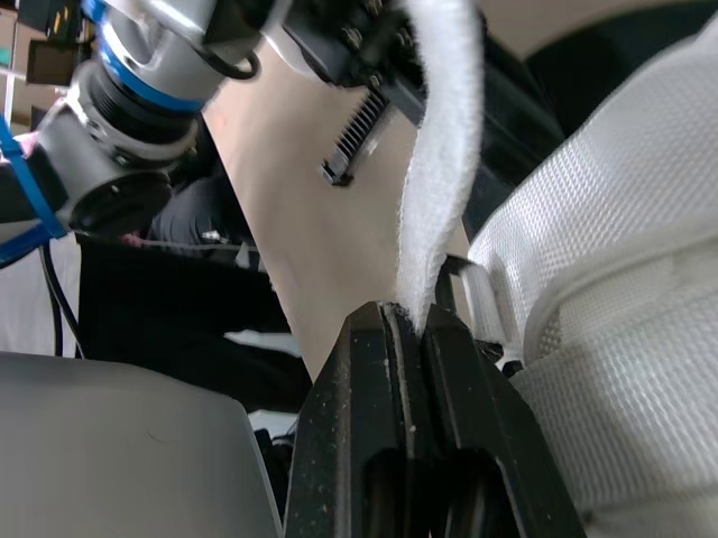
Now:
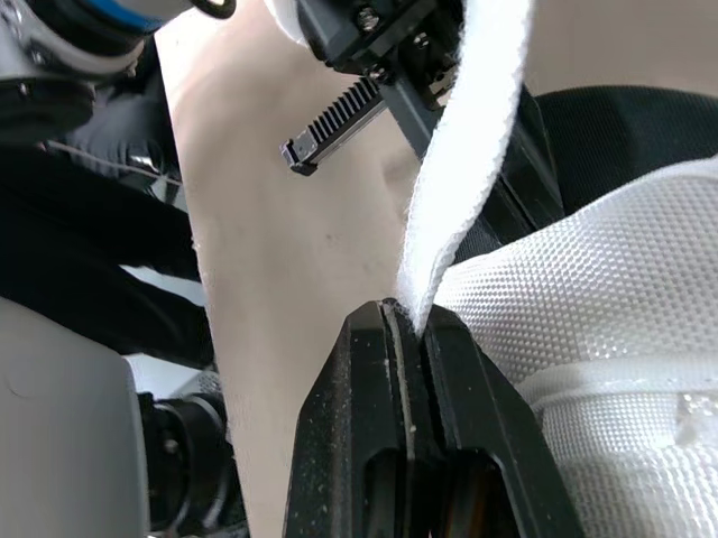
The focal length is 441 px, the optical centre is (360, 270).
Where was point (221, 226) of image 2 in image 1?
[290, 260]
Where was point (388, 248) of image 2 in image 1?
hidden
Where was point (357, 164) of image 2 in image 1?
[391, 167]
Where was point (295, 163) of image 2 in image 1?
[334, 179]
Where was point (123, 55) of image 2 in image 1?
[183, 137]
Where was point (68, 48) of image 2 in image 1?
[138, 142]
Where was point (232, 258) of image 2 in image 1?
[305, 285]
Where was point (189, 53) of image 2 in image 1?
[236, 124]
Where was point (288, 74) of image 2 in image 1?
[318, 111]
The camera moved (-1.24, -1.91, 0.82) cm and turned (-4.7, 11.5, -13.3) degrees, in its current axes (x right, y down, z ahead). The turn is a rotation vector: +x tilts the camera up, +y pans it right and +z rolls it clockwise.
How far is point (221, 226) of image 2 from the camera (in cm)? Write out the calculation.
Same point in image 1: (290, 260)
Lens distortion: small
Without the rotation = (290, 260) rotated by (4.7, -11.5, 13.3) degrees = (204, 195)
Disparity in y = 195 - 226 = -31 px
Pixels from centre = 195 - 270 = -75 px
Depth = (focal length * move down - pixels from centre * move ahead) / disparity = (441 * (-1.91) - (-75) * 0.82) / (-31) = (-842.31 - (-61.5)) / (-31) = -780.81 / (-31) = 25.2 cm
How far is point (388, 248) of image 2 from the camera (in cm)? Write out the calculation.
Same point in image 1: hidden, so can't triangulate
Estimated depth ≈ 18.4 cm
